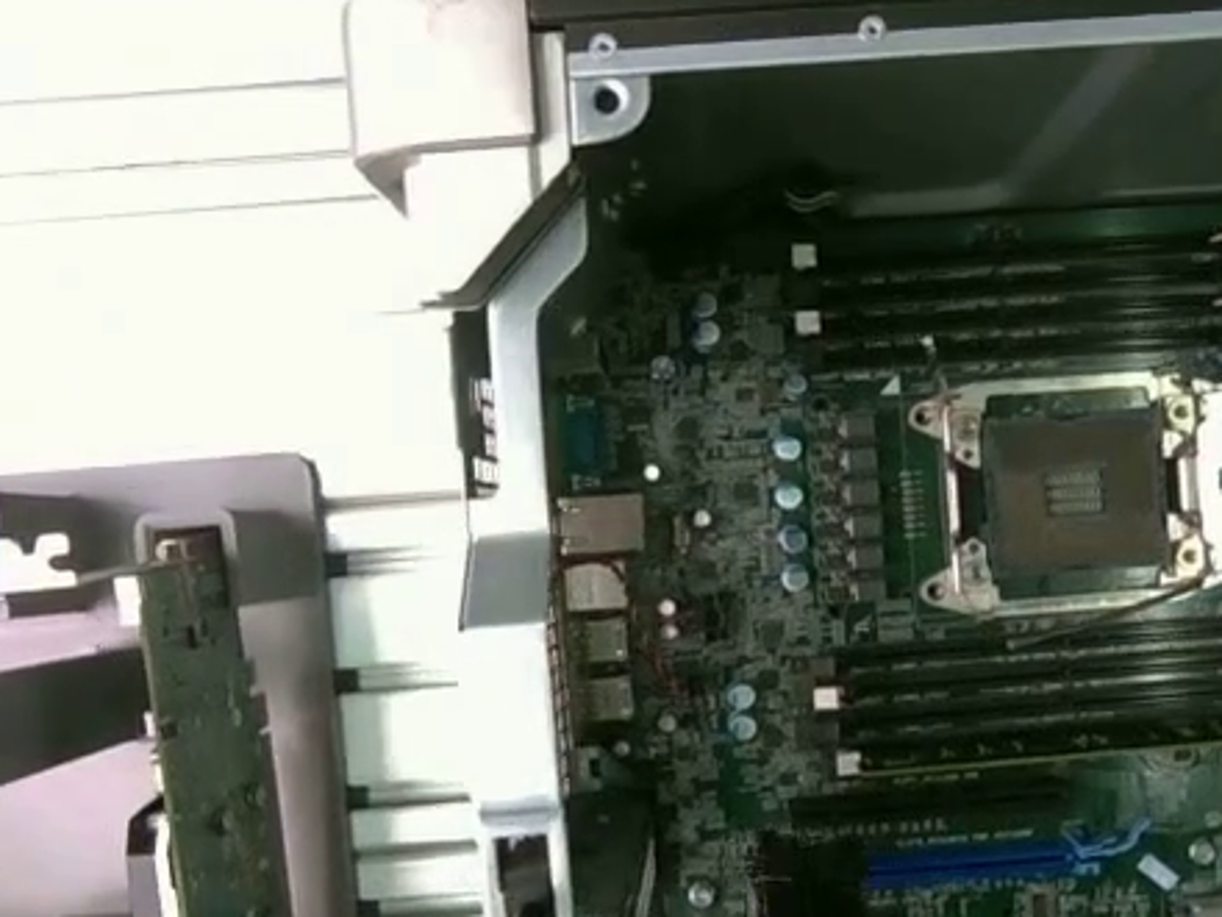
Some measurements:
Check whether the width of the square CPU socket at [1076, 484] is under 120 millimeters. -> Yes.
